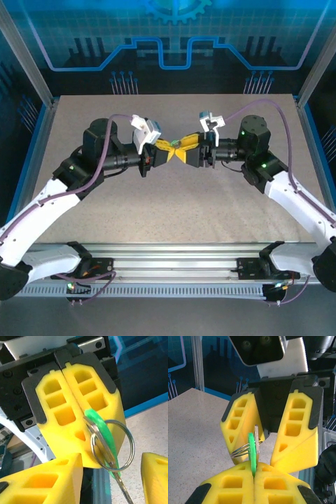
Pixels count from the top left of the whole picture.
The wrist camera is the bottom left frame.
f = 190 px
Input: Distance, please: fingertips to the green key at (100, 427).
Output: approx 1.9 cm
